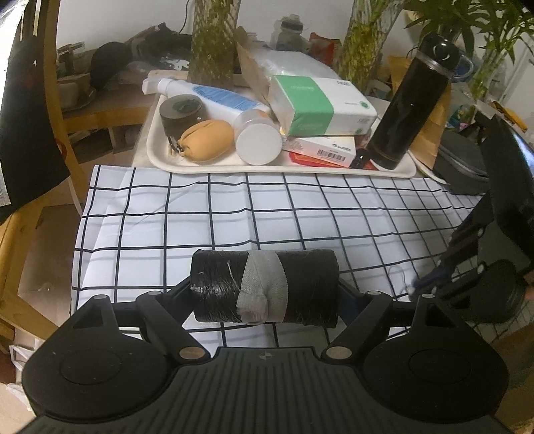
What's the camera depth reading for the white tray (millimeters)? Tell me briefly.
The white tray lies at roughly 268 millimeters from the camera.
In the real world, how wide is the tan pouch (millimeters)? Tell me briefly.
The width across the tan pouch works out to 68 millimeters.
